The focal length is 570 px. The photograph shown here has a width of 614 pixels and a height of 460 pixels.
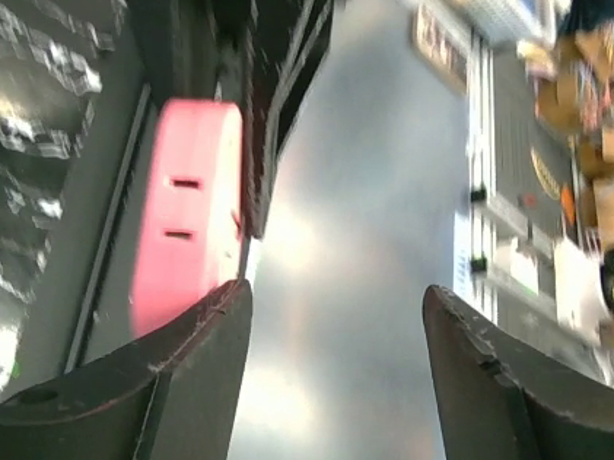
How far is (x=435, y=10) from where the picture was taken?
87.0 cm

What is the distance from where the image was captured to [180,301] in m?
0.133

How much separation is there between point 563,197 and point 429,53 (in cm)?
308.2

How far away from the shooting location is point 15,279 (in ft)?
1.200

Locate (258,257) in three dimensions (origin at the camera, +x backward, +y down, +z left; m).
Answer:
(-0.510, 0.024, 0.042)

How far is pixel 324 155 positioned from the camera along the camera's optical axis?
60.8cm

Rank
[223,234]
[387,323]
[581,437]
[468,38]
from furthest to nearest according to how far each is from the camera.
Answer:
[468,38]
[387,323]
[223,234]
[581,437]

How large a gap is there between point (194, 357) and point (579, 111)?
3898 millimetres

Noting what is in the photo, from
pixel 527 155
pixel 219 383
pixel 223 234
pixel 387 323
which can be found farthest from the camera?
pixel 527 155

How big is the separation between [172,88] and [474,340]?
103mm

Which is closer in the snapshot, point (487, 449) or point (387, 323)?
point (487, 449)

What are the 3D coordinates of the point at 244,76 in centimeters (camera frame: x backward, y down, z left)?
(-15.4, -4.1, 1.7)

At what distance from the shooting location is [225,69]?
0.603ft

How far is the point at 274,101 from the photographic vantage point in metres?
0.162

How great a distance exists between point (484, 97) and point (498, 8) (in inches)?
5.80

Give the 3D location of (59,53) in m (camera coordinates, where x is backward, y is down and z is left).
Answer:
(-0.415, -0.127, 0.178)

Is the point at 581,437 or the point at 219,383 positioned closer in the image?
the point at 581,437

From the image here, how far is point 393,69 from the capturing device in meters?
0.744

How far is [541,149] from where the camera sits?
11.204 feet

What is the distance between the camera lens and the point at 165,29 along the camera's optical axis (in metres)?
0.148

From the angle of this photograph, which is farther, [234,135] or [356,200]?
[356,200]

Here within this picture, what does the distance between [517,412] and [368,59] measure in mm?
678

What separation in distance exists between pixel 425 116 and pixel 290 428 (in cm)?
47.1
